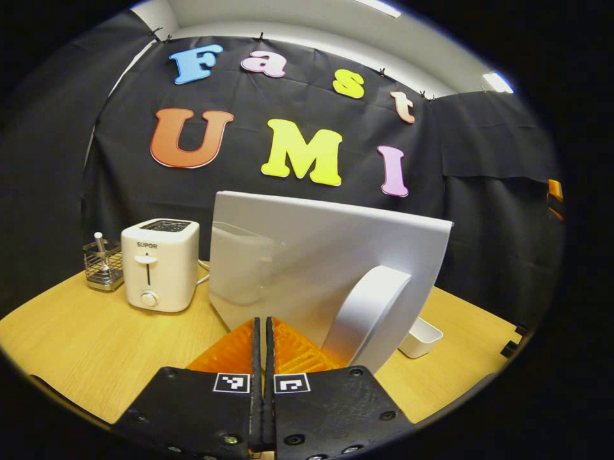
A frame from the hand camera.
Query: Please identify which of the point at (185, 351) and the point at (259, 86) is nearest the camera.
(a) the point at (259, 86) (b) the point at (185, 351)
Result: b
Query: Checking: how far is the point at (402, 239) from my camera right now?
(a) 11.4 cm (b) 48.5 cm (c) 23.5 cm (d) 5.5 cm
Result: a
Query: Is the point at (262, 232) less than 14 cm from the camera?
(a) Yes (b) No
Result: b
